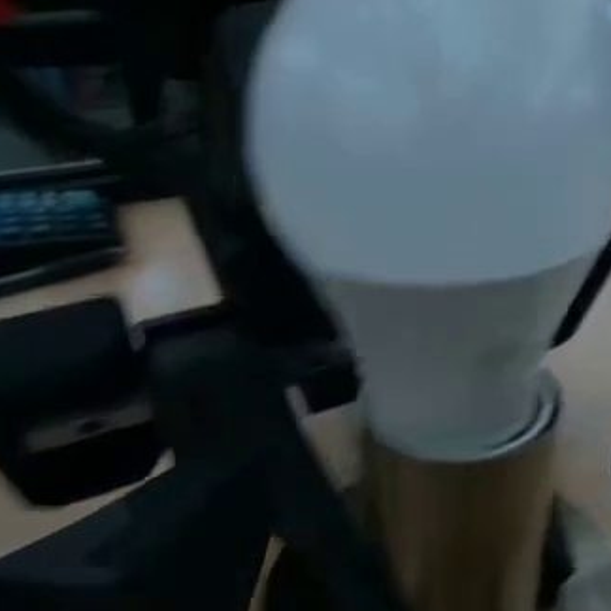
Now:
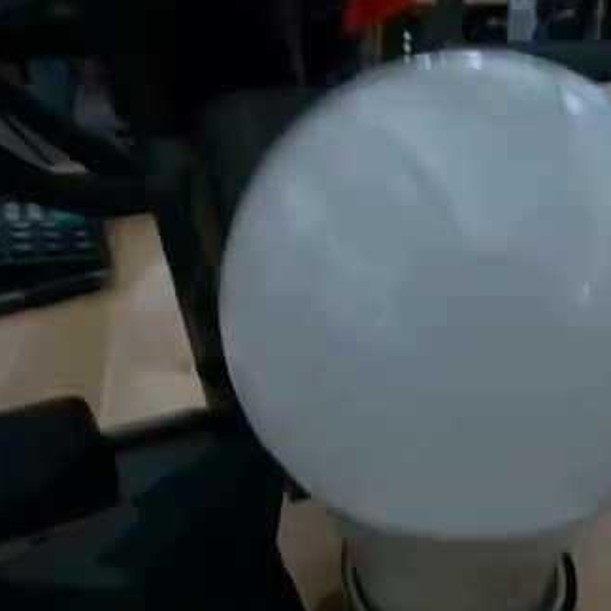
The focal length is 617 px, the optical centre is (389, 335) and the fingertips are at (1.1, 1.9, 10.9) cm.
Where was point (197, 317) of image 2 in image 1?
[217, 223]
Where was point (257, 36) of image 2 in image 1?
out of view
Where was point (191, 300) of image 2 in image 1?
[210, 210]
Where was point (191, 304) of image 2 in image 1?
[210, 214]
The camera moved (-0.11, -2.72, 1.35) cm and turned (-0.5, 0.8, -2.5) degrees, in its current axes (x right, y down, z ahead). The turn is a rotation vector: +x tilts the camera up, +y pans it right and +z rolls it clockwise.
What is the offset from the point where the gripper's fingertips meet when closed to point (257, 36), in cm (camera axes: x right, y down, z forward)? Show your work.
Match in image 1: out of view, so can't triangulate
Depth ≈ 15.4 cm
Right of the camera = (x - centre x) × depth / focal length = (257 - 389) × 15.4 / 617 = -3.3 cm
Down from the camera = (y - centre y) × depth / focal length = (36 - 335) × 15.4 / 617 = -7.5 cm
From the fingertips = (right, down, depth) - fingertips = (-3.3, -7.5, 15.4) - (1.1, 1.9, 10.9) = (-4.4, -9.4, 4.5) cm
Would the fingertips close on that exact spot? no
